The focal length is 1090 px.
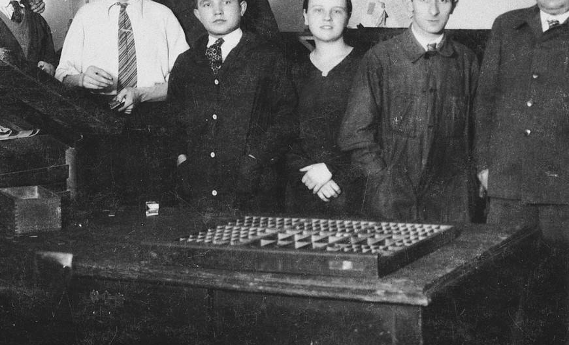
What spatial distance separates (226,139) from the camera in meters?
3.99

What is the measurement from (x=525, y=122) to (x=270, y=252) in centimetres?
143

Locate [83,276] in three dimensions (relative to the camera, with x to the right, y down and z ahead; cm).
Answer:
(-52, 27, 289)

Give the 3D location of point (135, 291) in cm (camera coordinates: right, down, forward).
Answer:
(-38, 30, 282)

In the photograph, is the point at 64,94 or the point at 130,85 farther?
the point at 130,85

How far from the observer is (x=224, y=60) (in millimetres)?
4017

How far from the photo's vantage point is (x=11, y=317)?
316 cm

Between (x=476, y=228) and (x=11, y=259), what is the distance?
1.35 meters

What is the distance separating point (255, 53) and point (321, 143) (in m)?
0.42

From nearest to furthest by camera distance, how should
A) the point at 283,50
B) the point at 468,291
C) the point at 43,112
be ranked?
1. the point at 468,291
2. the point at 43,112
3. the point at 283,50

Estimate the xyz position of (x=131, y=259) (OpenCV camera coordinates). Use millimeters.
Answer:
(-391, 224, 2860)

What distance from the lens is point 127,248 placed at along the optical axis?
2954 mm

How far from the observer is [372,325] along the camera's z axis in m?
2.52

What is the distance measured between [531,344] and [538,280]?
0.31m

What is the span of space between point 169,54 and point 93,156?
107 centimetres

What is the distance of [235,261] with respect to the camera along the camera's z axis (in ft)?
8.77

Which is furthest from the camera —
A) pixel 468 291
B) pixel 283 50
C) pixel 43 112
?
pixel 283 50

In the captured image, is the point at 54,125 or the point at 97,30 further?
the point at 97,30

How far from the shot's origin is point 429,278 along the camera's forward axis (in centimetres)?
252

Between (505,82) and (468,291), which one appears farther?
(505,82)

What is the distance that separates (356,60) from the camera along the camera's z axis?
165 inches

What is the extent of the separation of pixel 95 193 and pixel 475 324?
1.37m

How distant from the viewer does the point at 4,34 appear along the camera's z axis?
4.34 metres
